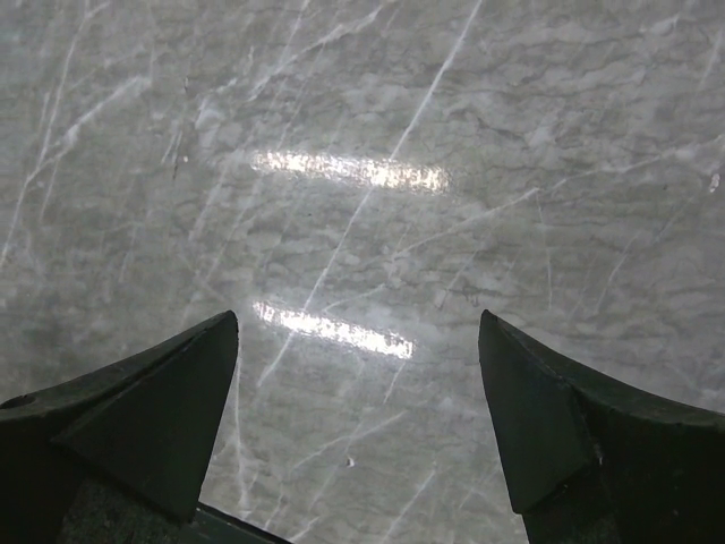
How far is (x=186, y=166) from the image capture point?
0.327 meters

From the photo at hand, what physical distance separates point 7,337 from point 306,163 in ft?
1.109

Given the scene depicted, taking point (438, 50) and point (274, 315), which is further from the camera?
point (274, 315)

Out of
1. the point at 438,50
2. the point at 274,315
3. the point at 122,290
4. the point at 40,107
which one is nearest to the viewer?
the point at 438,50

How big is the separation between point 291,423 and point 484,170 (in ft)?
0.685

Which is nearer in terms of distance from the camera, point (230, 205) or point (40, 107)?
point (230, 205)

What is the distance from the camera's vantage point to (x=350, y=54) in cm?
28.1

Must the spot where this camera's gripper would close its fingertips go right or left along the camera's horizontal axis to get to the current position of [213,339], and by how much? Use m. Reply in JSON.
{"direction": "left", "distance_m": 0.040}

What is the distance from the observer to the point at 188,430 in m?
0.110

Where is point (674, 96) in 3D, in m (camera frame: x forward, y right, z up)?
(0.224, 0.154, 0.088)

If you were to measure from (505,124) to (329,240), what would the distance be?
0.420 feet

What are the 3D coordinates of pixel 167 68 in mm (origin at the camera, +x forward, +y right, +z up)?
(330, -153, 150)

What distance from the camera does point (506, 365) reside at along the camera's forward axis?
11.5 centimetres

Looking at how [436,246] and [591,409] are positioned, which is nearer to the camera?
[591,409]

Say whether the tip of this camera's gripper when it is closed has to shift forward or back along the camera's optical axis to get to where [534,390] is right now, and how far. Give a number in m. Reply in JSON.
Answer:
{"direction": "back", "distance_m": 0.053}

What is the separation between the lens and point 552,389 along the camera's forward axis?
0.086 metres

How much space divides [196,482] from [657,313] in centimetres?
22.9

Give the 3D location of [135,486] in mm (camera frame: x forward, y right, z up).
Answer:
(86, -46, -42)

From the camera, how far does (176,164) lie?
0.331 meters

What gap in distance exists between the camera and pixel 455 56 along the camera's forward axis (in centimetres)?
25.9

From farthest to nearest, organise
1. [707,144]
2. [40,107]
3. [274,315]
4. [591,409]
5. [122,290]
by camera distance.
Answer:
[40,107] > [122,290] > [274,315] > [707,144] > [591,409]

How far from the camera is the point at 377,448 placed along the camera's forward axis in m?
0.286

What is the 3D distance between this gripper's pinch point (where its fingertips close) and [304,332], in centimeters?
15.8

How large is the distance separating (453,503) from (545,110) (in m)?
0.237

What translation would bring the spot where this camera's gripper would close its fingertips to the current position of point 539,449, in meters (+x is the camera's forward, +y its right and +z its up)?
(-0.056, 0.041, -0.019)

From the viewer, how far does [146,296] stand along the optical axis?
346 mm

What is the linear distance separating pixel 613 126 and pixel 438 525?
0.253 metres
